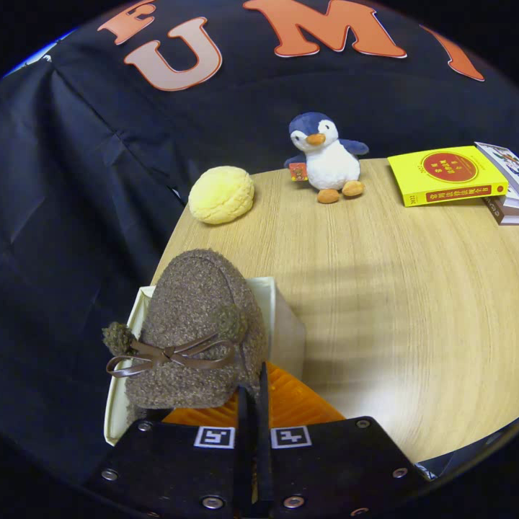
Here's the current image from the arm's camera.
Give me the direct distance from the yellow bun-shaped plush near (220,197) to the penguin plush near (333,166). Report lengths in metres.
0.250 meters.
What distance is the penguin plush near (333,166) from the camera at? Report lengths in metres.
0.425 meters.
How much distance separates the camera from the white storage box near (285,348)? Report lengths in metres.
0.222 meters.
Tell me how wide the yellow bun-shaped plush near (220,197) is. Report lengths in metres.
0.144 meters.
